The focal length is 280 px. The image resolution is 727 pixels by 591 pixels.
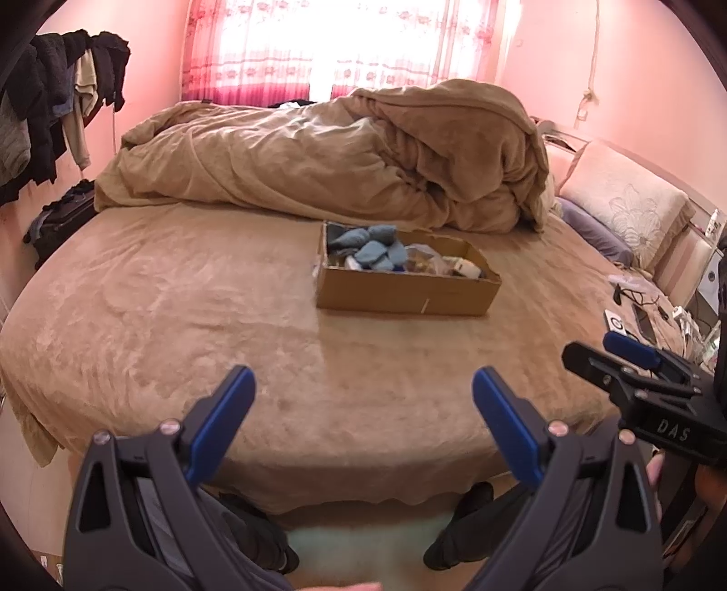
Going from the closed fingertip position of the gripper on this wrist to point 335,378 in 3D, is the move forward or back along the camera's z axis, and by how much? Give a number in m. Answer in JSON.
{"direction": "forward", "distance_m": 0.159}

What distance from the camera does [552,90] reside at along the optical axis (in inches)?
54.19

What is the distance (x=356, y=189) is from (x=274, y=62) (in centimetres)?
255.9

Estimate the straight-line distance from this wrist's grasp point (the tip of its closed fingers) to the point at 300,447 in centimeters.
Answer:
16.7

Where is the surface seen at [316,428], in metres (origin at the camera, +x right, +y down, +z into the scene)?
(-0.044, 0.132, 0.250)

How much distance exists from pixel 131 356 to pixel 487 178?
68.1cm

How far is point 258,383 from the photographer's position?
0.267 m

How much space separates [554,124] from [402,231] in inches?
82.81

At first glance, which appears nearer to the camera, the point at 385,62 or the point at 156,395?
the point at 156,395

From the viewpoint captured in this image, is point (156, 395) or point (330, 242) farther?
point (330, 242)

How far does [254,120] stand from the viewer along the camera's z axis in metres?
0.651

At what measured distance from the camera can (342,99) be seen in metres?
0.641

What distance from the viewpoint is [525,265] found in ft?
1.904

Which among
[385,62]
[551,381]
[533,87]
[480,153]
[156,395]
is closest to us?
[156,395]

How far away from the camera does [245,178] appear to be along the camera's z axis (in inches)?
20.43

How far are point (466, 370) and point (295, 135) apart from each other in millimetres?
560

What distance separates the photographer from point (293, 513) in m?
0.504

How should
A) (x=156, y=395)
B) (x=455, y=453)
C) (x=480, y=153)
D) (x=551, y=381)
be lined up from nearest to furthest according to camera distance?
(x=156, y=395), (x=455, y=453), (x=551, y=381), (x=480, y=153)

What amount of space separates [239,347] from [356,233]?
219 mm

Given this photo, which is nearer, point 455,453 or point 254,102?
point 455,453

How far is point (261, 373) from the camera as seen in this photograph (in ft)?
0.900

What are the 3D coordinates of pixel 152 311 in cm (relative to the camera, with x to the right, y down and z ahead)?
(-27.9, 2.3, 29.6)

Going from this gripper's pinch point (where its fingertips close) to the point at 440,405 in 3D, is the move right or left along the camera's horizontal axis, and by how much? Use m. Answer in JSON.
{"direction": "right", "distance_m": 0.089}

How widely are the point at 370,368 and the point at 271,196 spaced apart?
0.414 m

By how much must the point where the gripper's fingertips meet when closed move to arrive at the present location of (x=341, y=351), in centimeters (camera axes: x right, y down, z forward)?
(-2.2, 3.1, 18.4)

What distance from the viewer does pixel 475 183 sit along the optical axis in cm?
52.8

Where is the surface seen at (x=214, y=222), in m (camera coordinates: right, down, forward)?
(-0.300, -0.146, 0.501)
